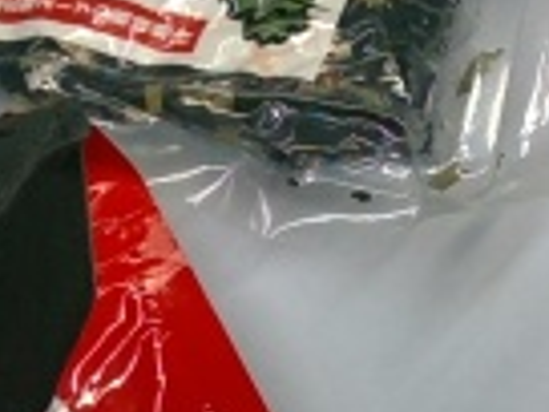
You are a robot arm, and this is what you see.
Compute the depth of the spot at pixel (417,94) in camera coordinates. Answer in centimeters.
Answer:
roughly 22.3 cm
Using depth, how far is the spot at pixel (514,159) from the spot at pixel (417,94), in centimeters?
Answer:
roughly 3.4 cm
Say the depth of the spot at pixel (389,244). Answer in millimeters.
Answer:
roughly 212 mm
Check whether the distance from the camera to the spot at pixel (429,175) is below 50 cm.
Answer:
yep
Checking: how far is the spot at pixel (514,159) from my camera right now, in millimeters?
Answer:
roughly 201 mm
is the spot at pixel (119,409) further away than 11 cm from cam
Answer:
yep
